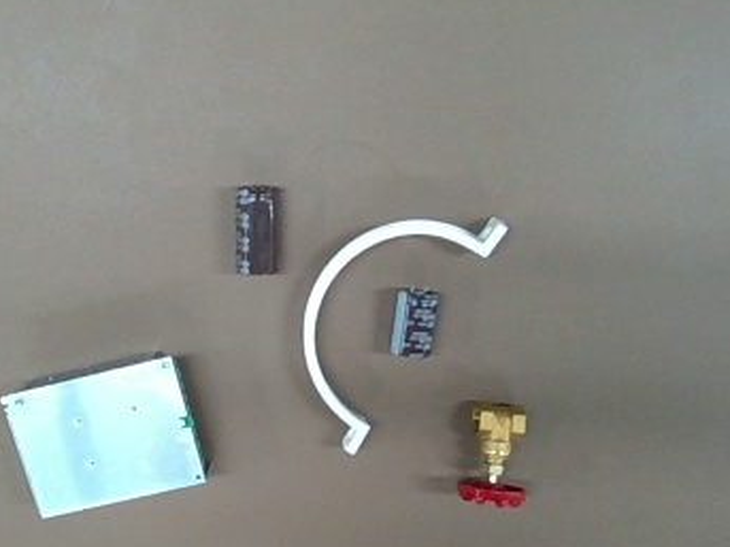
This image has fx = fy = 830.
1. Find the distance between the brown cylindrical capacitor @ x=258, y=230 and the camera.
I'd say 580 mm.
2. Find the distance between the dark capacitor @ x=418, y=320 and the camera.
I'd say 600 mm.
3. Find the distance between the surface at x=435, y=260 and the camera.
I'd say 620 mm.
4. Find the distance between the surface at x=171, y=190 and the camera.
I'd say 594 mm.
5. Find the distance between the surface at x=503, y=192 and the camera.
I'd say 618 mm.
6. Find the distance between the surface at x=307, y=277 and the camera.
I'd say 612 mm.
